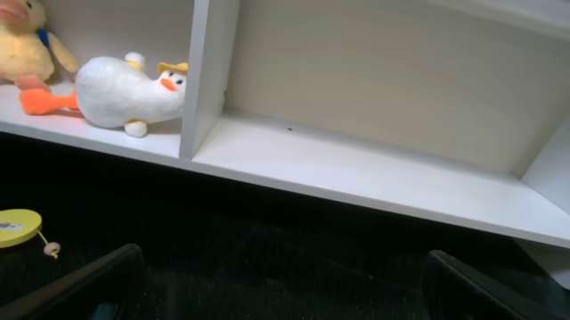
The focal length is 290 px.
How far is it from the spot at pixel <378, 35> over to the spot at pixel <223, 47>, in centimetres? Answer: 22.3cm.
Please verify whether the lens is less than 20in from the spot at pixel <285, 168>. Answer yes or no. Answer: Yes.
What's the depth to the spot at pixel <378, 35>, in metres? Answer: 0.418m.
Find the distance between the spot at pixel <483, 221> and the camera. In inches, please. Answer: 13.2in.
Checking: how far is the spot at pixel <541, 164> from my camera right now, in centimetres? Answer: 46.9cm.
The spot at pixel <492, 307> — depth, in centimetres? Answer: 6.5cm.
